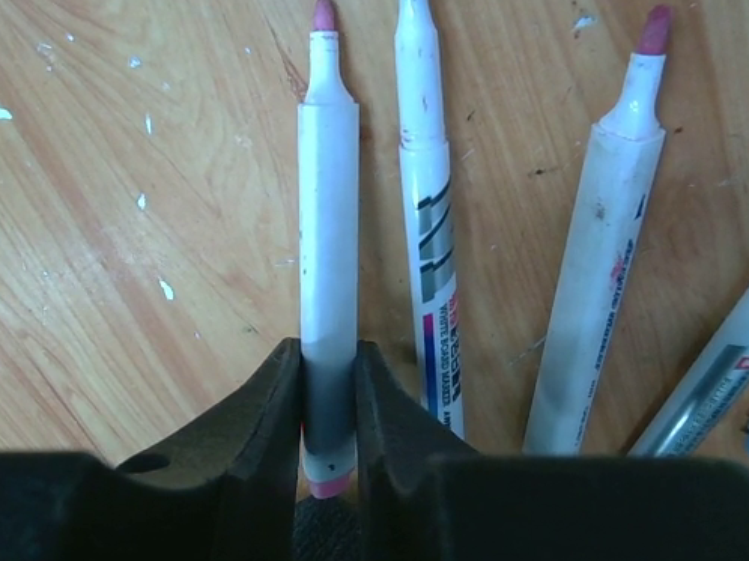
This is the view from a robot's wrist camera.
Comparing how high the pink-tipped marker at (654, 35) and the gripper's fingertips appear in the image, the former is higher.
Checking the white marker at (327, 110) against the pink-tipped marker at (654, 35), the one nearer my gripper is the white marker.
